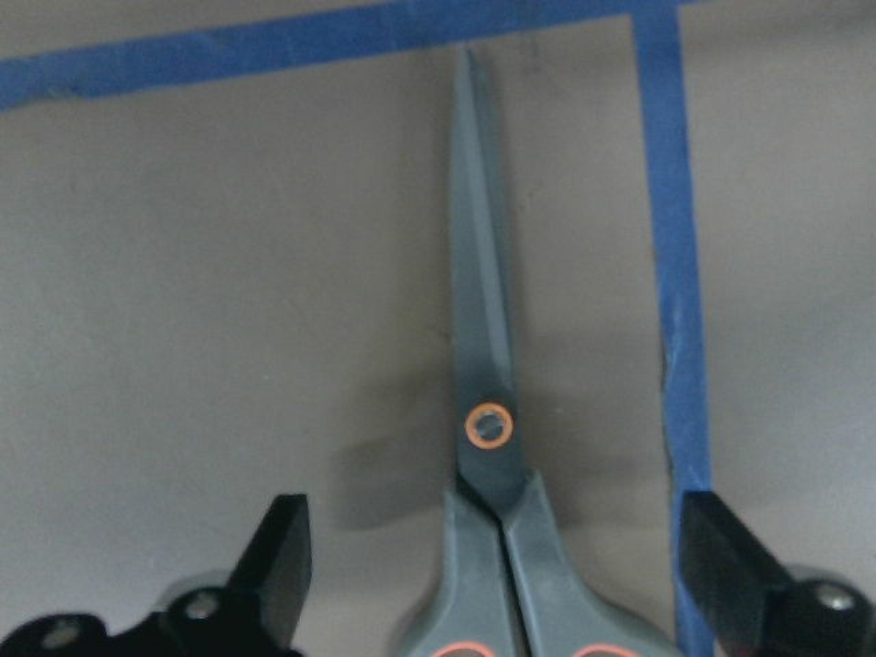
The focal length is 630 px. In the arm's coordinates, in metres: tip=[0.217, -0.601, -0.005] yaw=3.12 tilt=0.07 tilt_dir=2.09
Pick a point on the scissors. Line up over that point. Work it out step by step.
Scissors: pixel (512, 598)
Where the gripper would land: (490, 557)
Offset right in the image ≈ 0.004 m
Offset up in the image ≈ -0.006 m
Image right, in the arm's axes = (cos(yaw), sin(yaw)) = (cos(3.12), sin(3.12)) = (-1.000, 0.022)
Image up, in the arm's axes = (-sin(yaw), cos(yaw)) = (-0.022, -1.000)
Move = offset right × image right + offset up × image up = 0.004 × (-1.000, 0.022) + (-0.006) × (-0.022, -1.000) = (-0.004, 0.006) m
Goal = tip + move = (0.217, -0.601) + (-0.004, 0.006) = (0.213, -0.595) m
Distance to move = √((-0.004)² + 0.006²) = 0.007 m
Lined up before the move (within 0.02 m)? 0.007 < 0.02, so yes
